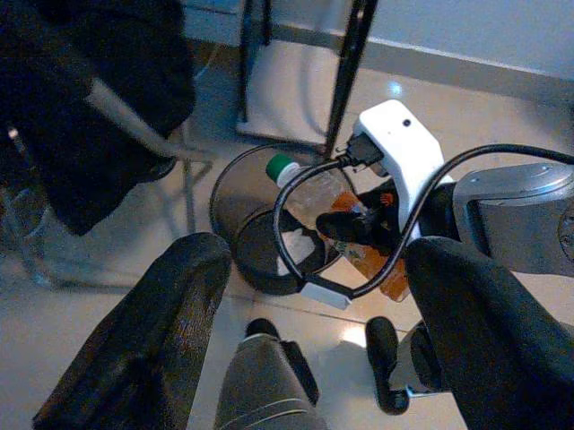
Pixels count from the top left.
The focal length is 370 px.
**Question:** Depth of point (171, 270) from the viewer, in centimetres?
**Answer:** 7.5 centimetres

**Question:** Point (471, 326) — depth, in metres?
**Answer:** 0.071 metres

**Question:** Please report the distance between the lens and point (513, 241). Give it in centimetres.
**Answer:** 19.5 centimetres

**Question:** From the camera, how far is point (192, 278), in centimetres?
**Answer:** 7.4 centimetres

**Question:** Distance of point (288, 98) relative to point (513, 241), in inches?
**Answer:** 30.2 inches

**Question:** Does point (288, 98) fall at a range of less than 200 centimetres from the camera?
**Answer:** yes

